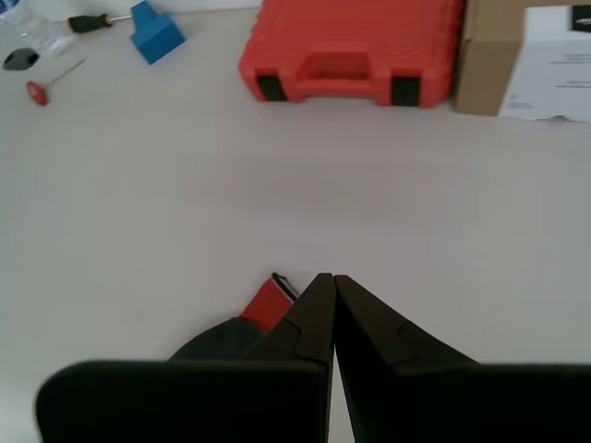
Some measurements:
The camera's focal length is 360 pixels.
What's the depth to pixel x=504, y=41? I'd say 0.330 metres.
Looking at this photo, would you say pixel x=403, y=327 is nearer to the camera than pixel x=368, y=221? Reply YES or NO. YES
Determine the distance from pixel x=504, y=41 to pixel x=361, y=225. 0.226 metres or so.
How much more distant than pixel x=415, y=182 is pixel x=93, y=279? 0.070 metres more distance.
